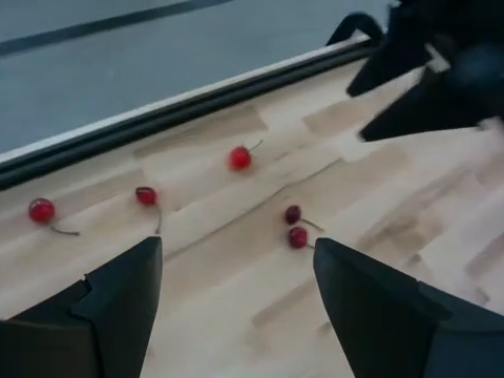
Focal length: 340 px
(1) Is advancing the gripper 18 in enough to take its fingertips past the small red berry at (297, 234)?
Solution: yes
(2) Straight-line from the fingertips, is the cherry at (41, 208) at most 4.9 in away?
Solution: no
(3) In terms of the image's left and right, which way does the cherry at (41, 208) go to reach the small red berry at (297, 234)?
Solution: right
